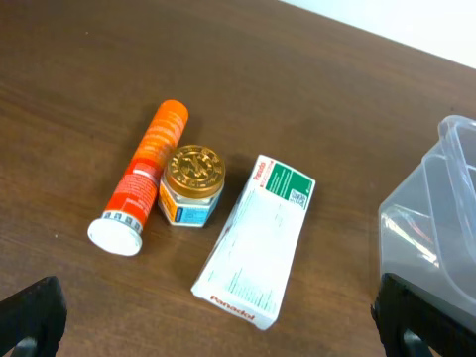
**Question:** What horizontal direction, left or right, takes the gold-capped jar to the orange bottle in this picture?
**Answer:** left

**Question:** Assess: is the gold-capped jar narrow enough for a finger spread of 2 cm? (yes/no)
**Answer:** No.

